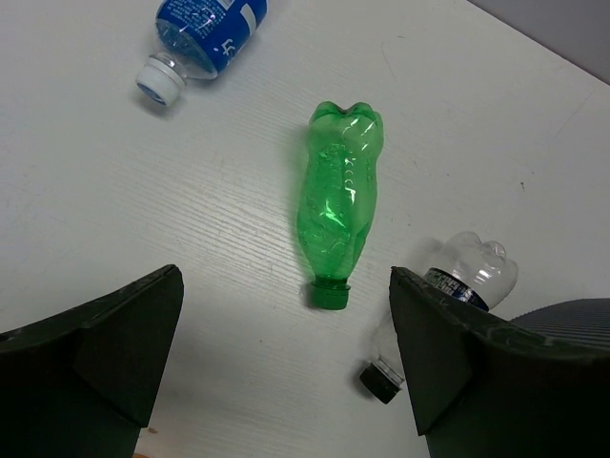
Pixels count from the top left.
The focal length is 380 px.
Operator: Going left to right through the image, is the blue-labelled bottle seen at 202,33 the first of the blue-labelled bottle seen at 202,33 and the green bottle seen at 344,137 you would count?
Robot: yes
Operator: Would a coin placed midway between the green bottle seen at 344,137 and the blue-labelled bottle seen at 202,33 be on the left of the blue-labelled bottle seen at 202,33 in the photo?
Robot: no
